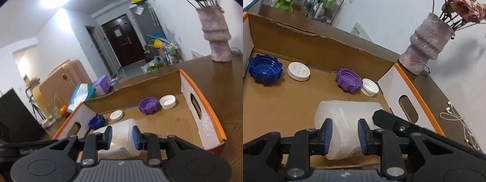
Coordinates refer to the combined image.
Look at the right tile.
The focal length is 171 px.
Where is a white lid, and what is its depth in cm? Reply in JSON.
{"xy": [298, 71], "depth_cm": 27.9}
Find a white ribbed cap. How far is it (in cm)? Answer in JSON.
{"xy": [370, 87], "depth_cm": 34.7}
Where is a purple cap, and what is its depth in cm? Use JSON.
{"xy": [348, 80], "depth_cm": 32.1}
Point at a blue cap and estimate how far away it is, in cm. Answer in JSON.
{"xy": [265, 69], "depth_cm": 23.1}
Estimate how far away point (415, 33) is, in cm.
59.7
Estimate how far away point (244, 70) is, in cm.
21.6
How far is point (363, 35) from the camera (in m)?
1.377
